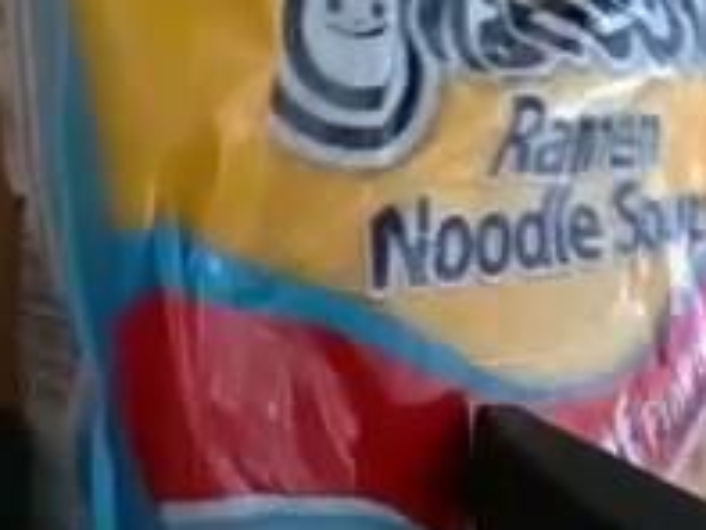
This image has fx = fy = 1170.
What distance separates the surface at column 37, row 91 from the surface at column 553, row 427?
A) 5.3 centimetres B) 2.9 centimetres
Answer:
A
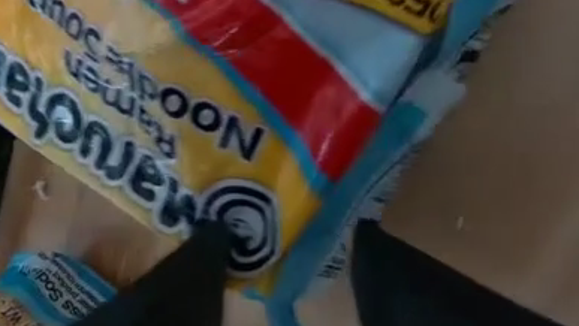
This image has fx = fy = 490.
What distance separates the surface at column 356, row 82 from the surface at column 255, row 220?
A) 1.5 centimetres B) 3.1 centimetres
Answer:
B
